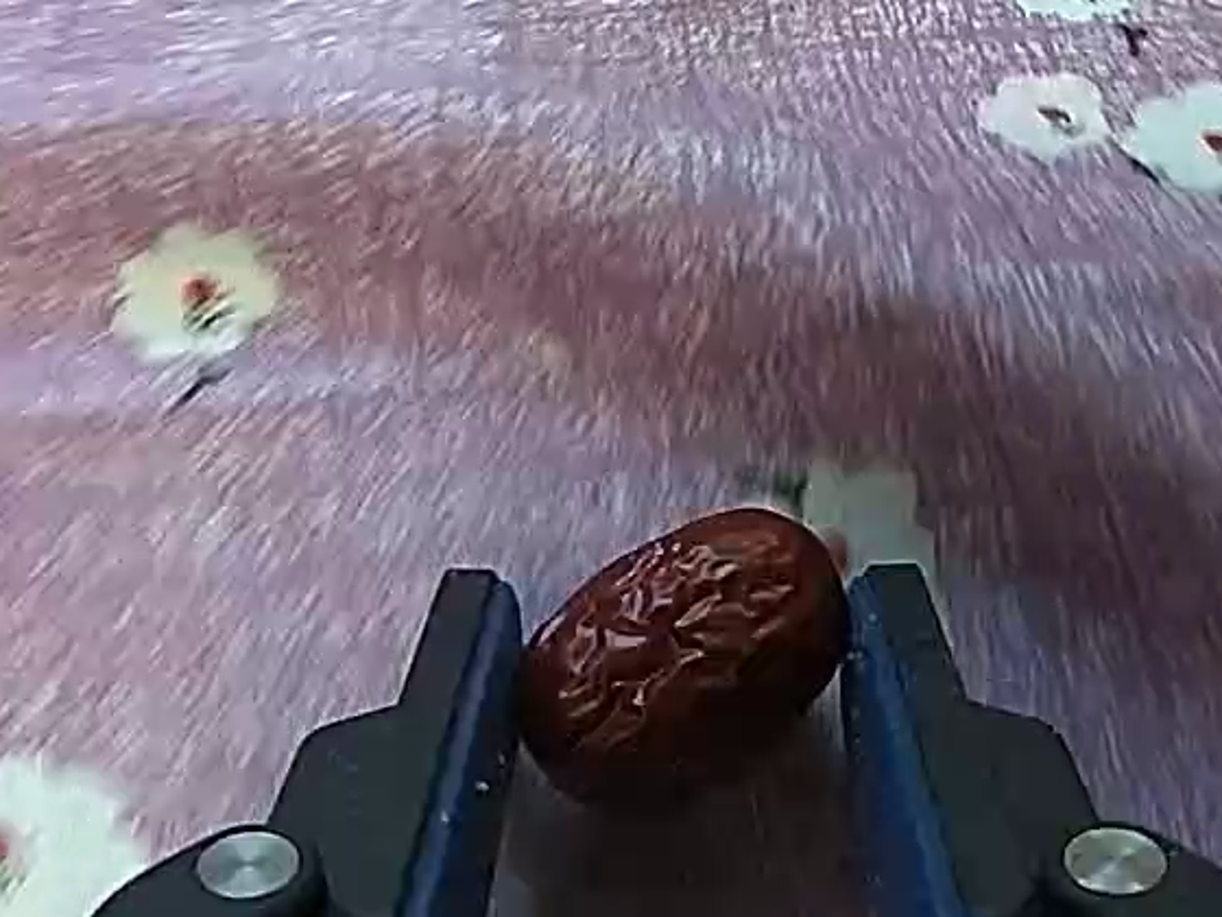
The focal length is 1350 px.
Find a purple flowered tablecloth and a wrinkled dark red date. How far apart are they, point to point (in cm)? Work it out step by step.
Purple flowered tablecloth: pixel (747, 51), depth ≈ 17.7 cm
Wrinkled dark red date: pixel (681, 656), depth ≈ 11.0 cm
Gap across the image ≈ 6.2 cm
Depth gap = 17.7 - 11.0 = 6.7 cm
Distance = √(gap across the image² + depth gap²) = √(6.2² + 6.7²) = 9.1 cm
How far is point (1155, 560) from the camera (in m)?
0.131
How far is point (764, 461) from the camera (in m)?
0.143
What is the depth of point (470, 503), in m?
0.143
